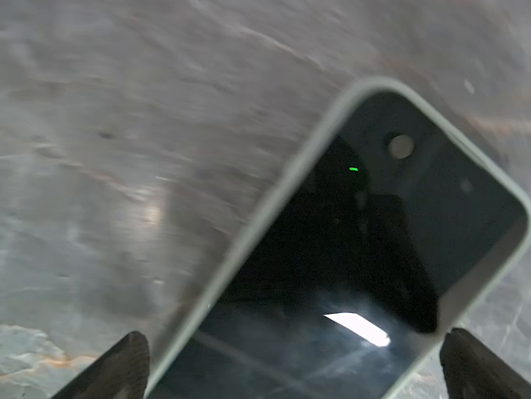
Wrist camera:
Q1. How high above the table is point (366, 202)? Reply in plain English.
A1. It's 0.0 cm up.

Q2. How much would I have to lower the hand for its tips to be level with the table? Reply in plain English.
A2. I'd estimate 1.5 cm.

